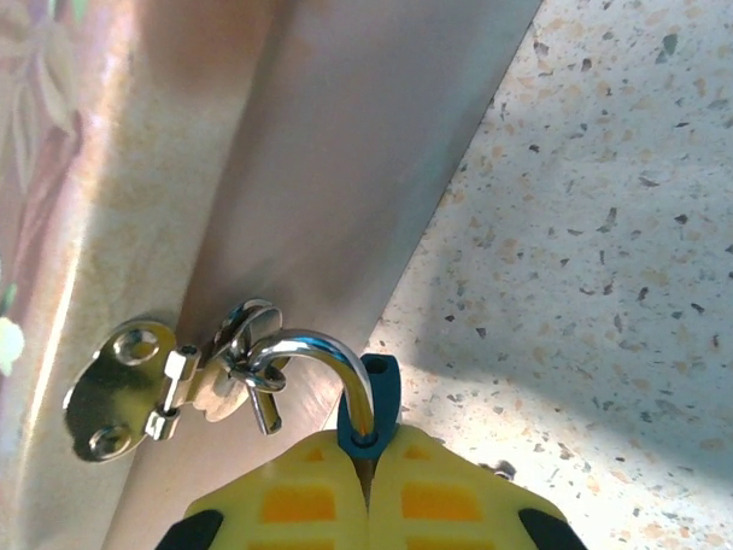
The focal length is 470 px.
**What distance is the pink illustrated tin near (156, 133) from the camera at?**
about 50 millimeters

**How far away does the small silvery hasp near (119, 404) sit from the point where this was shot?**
about 61 millimeters

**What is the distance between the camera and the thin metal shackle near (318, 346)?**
about 77 millimeters

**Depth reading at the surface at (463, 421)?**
about 117 millimeters

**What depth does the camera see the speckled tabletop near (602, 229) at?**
about 100 millimeters

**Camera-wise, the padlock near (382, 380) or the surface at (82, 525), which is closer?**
the surface at (82, 525)

